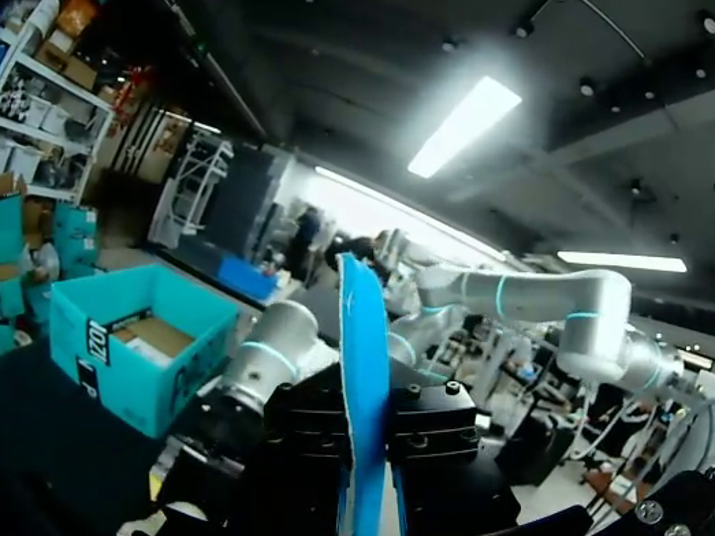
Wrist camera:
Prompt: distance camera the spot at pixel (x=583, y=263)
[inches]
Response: Maybe 139.6 in.

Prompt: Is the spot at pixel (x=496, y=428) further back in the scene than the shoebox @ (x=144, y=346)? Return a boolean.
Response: true

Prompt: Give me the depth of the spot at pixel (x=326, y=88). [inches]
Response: Somewhere near 117.1 in.

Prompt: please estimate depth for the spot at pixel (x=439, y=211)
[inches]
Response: About 174.5 in.

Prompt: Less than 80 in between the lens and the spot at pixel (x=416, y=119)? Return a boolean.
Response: false

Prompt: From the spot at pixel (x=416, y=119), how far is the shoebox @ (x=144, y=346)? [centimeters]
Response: 326.2 cm

